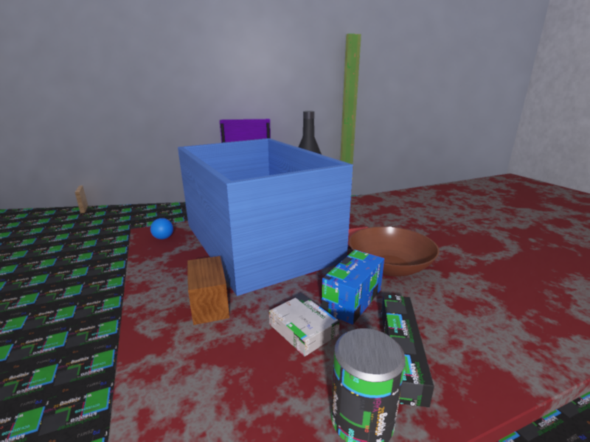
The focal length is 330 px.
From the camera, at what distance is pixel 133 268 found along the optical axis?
722 millimetres

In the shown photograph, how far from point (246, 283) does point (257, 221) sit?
0.125m

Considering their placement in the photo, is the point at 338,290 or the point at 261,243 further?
the point at 261,243

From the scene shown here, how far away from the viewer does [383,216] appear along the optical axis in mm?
985

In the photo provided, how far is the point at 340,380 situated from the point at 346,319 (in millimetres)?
212

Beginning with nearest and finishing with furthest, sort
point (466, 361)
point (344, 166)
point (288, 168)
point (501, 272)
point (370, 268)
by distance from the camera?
point (466, 361) → point (370, 268) → point (344, 166) → point (501, 272) → point (288, 168)

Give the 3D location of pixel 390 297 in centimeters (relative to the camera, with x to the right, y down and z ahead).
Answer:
(16.1, 12.9, 56.0)

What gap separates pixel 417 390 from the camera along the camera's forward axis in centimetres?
40.4

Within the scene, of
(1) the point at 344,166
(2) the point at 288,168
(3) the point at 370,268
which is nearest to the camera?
(3) the point at 370,268

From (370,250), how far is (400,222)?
0.231 metres

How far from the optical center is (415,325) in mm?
494

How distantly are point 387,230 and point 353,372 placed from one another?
50.2 centimetres

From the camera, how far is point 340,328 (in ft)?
1.788

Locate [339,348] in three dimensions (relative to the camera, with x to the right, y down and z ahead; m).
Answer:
(0.048, 0.137, 0.356)

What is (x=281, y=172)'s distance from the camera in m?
0.916

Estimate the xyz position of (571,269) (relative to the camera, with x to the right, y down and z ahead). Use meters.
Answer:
(0.590, 0.103, 0.710)

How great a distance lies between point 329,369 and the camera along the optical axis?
1.534 feet

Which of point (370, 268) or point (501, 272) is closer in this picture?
point (370, 268)

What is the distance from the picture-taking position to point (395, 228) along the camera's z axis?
783 millimetres

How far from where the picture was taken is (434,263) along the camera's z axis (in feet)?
2.413

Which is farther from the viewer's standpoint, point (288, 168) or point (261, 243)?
point (288, 168)

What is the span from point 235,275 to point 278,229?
11.5 cm

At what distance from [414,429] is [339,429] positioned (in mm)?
90
